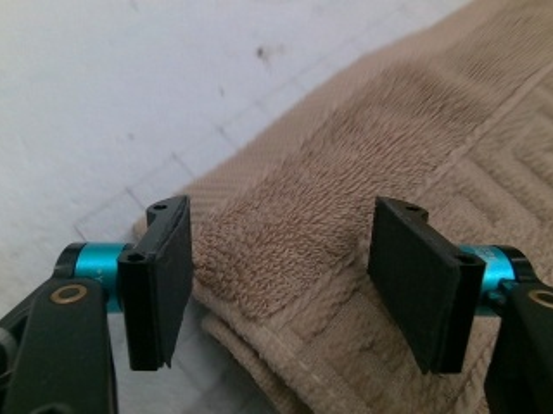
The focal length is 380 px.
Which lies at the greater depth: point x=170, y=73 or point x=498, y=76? My answer is point x=498, y=76.
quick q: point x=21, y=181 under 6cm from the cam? nope
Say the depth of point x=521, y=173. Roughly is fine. It's about 14cm away.
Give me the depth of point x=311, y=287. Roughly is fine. I'd say 10cm.
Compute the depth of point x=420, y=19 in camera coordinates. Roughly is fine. Roughly 19cm from the viewpoint.
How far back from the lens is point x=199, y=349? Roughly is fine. Approximately 10cm.
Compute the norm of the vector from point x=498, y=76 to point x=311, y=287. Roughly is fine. My estimate is 14cm.
